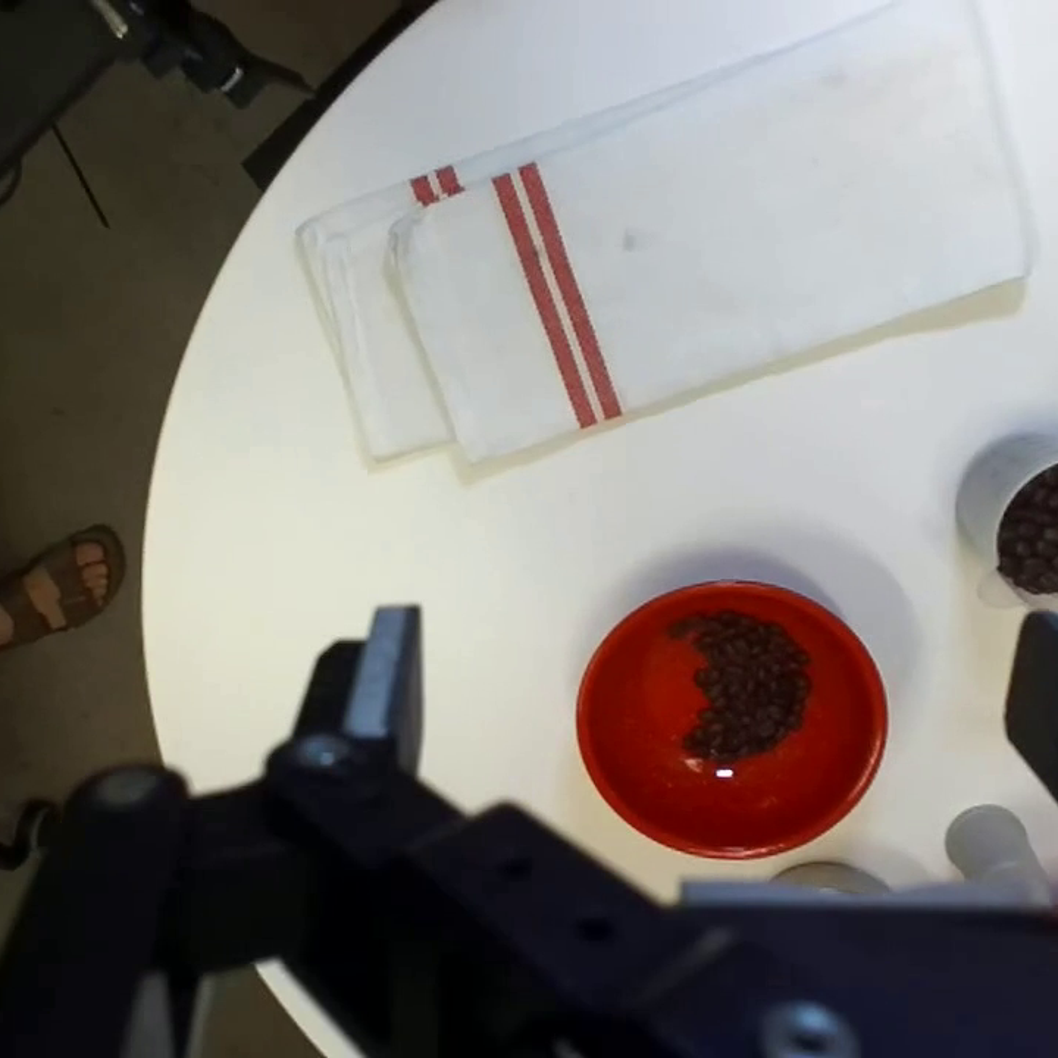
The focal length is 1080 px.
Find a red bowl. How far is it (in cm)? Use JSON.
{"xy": [739, 810], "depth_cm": 63.3}
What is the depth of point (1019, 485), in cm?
52.7
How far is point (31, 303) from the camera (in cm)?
161.9
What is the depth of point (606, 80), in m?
0.560
